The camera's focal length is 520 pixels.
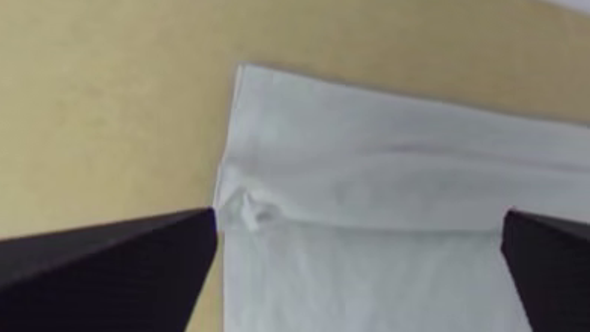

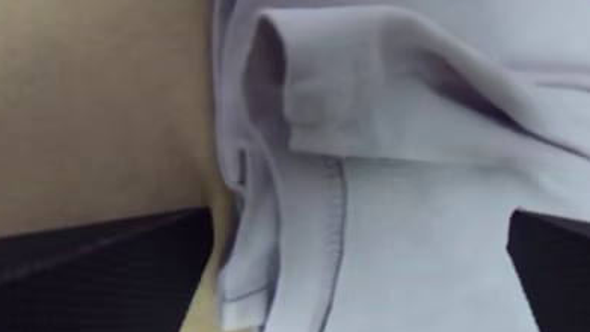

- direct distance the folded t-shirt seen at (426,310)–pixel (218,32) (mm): 89
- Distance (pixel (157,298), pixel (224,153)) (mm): 38
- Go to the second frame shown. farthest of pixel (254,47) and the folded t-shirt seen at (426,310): folded t-shirt seen at (426,310)
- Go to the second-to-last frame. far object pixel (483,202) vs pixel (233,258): pixel (483,202)
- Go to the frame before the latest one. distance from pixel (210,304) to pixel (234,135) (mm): 110
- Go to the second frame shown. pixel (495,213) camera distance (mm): 150
